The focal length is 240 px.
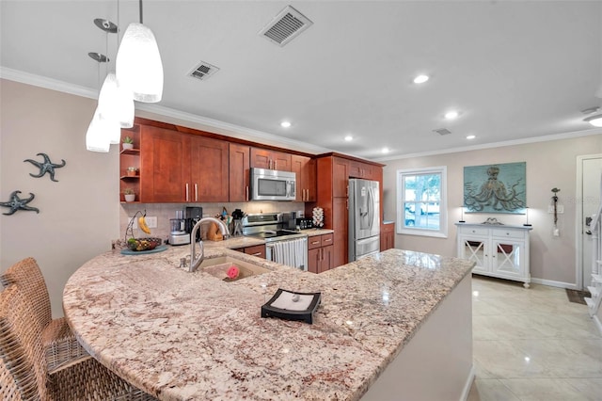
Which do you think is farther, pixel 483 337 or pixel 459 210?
pixel 459 210

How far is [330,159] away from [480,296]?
3.08m

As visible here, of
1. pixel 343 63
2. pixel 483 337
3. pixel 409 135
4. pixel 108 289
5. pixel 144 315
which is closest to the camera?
pixel 144 315

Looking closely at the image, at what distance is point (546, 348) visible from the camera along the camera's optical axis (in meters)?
2.25

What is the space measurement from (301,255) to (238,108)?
210 centimetres

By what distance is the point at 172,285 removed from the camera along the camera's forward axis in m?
1.26

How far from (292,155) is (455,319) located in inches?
121

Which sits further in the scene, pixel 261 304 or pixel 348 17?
pixel 348 17

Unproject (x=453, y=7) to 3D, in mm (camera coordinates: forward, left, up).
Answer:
(1361, -882, 1115)

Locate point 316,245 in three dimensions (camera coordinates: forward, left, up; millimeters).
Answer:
(3643, -240, -690)

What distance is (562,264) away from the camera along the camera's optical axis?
148 inches

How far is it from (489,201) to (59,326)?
5.80m

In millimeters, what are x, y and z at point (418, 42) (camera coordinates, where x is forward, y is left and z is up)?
(1658, -823, 1107)

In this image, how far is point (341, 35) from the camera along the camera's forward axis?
1591 millimetres

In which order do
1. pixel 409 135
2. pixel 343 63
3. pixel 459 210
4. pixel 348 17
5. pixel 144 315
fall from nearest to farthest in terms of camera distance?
1. pixel 144 315
2. pixel 348 17
3. pixel 343 63
4. pixel 409 135
5. pixel 459 210

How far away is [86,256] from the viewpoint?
233 centimetres

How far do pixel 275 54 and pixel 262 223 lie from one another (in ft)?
8.09

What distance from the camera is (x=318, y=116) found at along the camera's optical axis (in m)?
3.08

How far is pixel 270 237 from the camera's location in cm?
317

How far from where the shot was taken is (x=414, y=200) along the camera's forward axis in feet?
17.9

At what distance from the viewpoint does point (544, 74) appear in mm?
2059

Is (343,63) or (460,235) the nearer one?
(343,63)

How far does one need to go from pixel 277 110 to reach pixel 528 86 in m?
2.54
